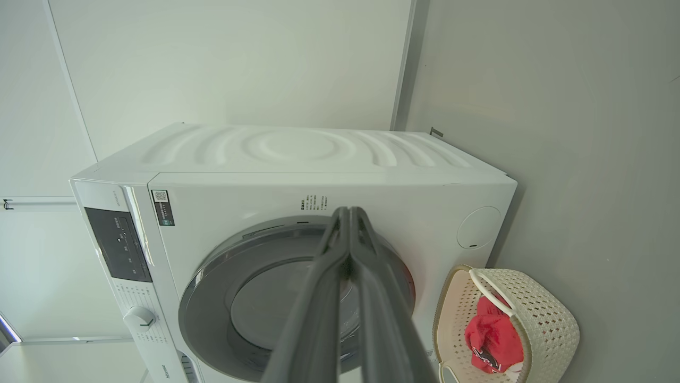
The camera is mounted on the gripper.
Estimate the distance between the camera and the surface at (x=196, y=232). (Unit: cm) Reply in plain English.
44.0 cm, roughly.
The surface at (x=303, y=49): more than 180 cm from the lens or not?
Nope
In this picture, how far from the camera is the surface at (x=89, y=189) (cm)? Reply in plain English.
Roughly 38.5 cm from the viewpoint.
What distance separates the surface at (x=133, y=137) from the camera (cm)? Reply in plain English.
About 91.4 cm from the camera.
Figure out whether the surface at (x=197, y=30) or the surface at (x=216, y=222) is nearer the camera. Reply in plain English.
The surface at (x=216, y=222) is closer.
What depth would a depth sensor at the camera report for the surface at (x=62, y=86) (cm)? Reply in plain English.
78.8 cm or so.
What is the distance between the surface at (x=133, y=137) and the surface at (x=89, y=189), measured point to point (cm)? Reply in plain English.
About 67.9 cm, straight-line.
